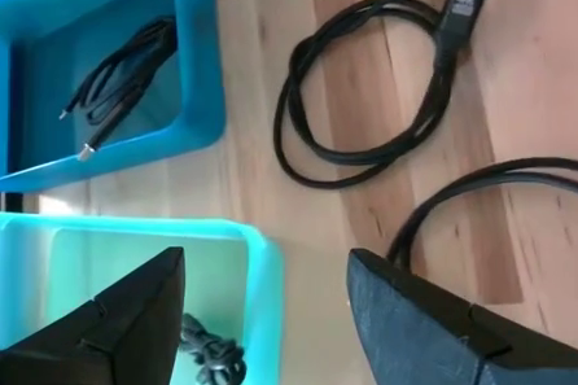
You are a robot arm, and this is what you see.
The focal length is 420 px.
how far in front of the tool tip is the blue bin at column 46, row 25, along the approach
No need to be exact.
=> 36 centimeters
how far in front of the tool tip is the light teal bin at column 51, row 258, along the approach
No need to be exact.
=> 26 centimeters
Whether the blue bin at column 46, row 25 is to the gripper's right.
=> nope
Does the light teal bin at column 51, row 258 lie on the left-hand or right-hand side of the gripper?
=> left
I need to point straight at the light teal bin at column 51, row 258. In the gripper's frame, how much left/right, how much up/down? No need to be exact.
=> left 18 centimeters, then down 13 centimeters
